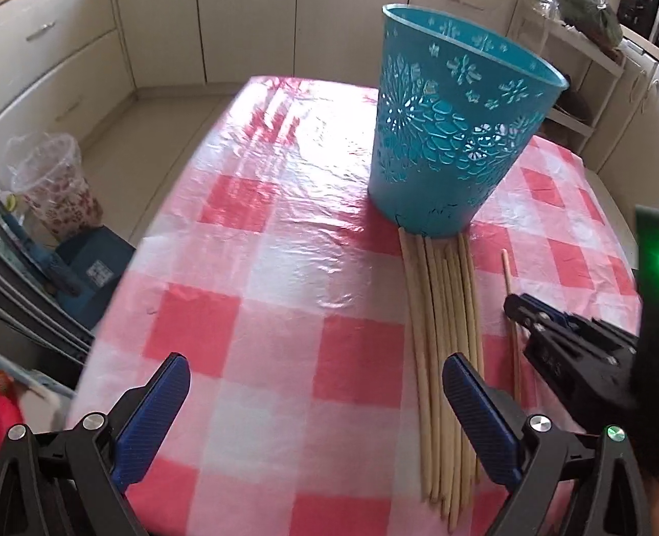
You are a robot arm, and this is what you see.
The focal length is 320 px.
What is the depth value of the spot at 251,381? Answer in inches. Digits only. 6.9
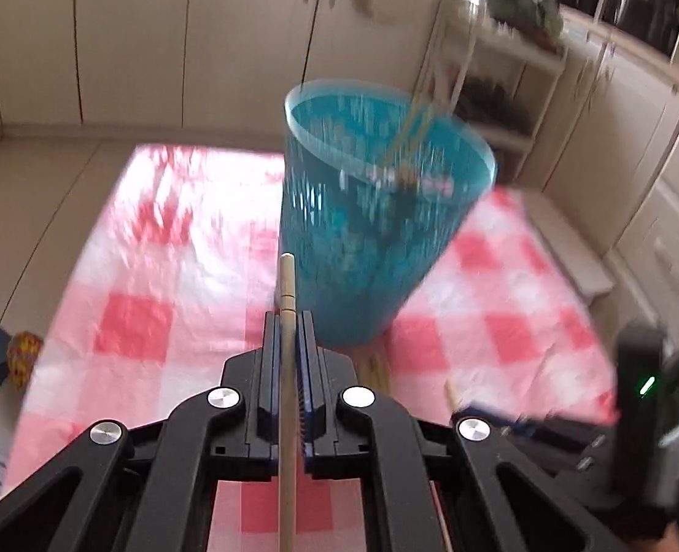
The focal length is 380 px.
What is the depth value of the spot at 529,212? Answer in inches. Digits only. 34.8
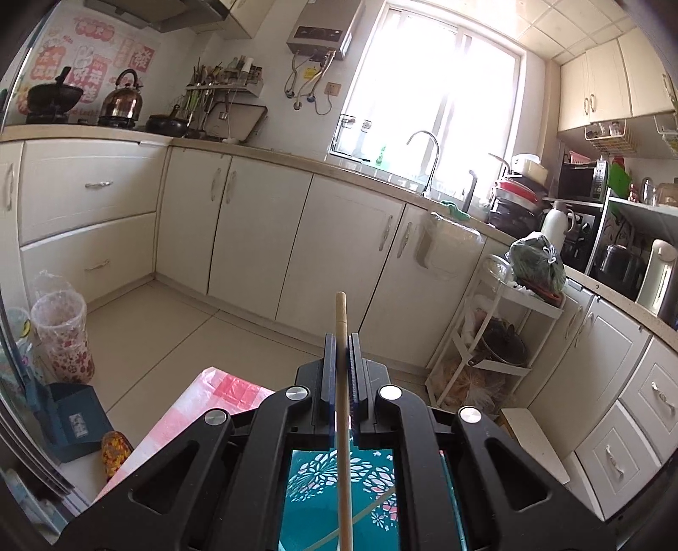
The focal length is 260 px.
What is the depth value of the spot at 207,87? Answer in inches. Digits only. 46.3
